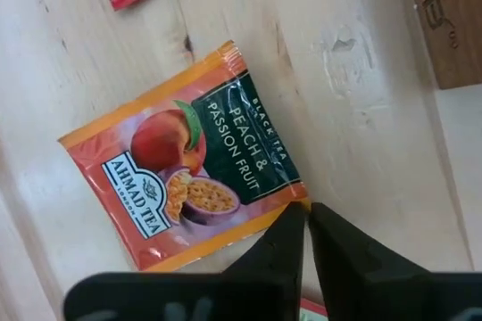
Give me the side offset to the peach sachet near [185, 182], measured from the fingertips.
Answer: Should be 4.3cm to the left.
Tell me the distance between the camera and the peach sachet near [185, 182].
Answer: 9.9cm, roughly.
From the wrist camera's point of view, how high or low is the peach sachet near [185, 182] relative to the gripper's aim?
Answer: I'd say 1.5cm up.
